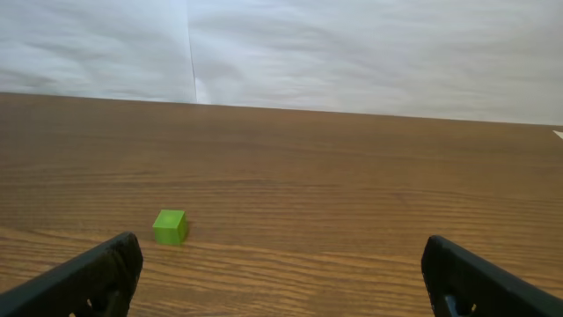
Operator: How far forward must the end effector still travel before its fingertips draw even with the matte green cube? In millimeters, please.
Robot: 161 millimetres
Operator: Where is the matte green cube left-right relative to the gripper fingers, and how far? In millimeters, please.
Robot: Left by 119 millimetres
